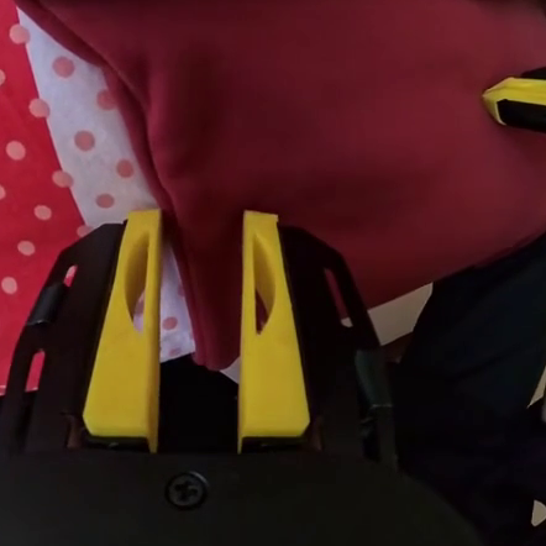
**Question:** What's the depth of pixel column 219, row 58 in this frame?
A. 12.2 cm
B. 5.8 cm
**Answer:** A

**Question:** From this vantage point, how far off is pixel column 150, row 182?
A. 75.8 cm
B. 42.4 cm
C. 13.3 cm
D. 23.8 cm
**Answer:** C

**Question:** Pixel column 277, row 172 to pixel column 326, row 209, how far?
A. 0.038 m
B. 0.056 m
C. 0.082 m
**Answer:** A

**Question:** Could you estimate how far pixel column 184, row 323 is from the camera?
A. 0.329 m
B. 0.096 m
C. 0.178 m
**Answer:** C

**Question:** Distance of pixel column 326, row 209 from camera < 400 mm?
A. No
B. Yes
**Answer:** B

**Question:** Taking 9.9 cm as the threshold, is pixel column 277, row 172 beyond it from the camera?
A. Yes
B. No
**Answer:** A

